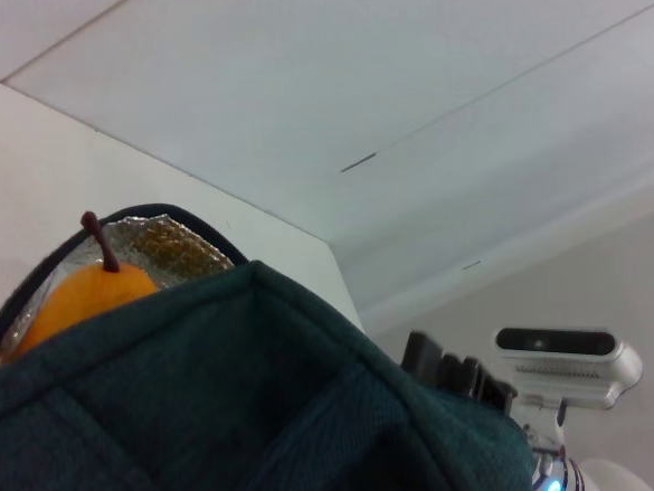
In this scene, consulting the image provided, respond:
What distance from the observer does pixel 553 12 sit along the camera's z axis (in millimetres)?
591

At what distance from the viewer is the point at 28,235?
0.41 metres

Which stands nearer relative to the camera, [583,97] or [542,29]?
[542,29]

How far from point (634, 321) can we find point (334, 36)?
1237 millimetres

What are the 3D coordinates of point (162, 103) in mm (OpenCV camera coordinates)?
(-127, -110, 527)

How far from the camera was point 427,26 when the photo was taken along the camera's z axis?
0.55 metres

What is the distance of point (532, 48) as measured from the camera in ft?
2.09

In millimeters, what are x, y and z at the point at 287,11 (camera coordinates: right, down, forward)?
(-27, -162, 474)

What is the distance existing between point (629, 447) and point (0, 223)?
146.4 centimetres

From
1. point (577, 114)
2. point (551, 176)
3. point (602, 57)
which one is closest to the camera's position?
point (602, 57)

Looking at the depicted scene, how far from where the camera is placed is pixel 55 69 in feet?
1.49

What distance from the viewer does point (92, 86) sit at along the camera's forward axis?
48.1 centimetres

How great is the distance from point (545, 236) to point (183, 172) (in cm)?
92.4

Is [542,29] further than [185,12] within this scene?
Yes

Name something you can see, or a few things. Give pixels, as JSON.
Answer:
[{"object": "pear", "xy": [84, 294]}]

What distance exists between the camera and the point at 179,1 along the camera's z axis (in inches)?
17.03

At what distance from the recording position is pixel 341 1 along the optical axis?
1.583ft

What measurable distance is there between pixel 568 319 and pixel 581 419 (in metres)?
0.22
